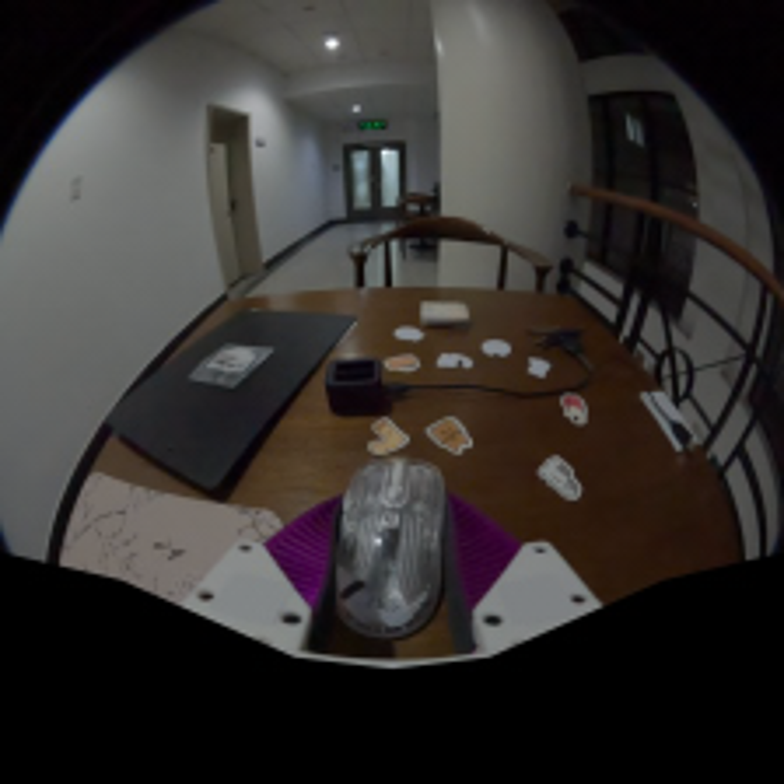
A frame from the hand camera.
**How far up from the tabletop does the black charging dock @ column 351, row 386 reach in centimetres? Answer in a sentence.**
As it sits, the black charging dock @ column 351, row 386 is 3.0 cm tall.

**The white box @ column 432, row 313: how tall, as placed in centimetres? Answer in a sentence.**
In this pose, the height of the white box @ column 432, row 313 is 1.7 cm.

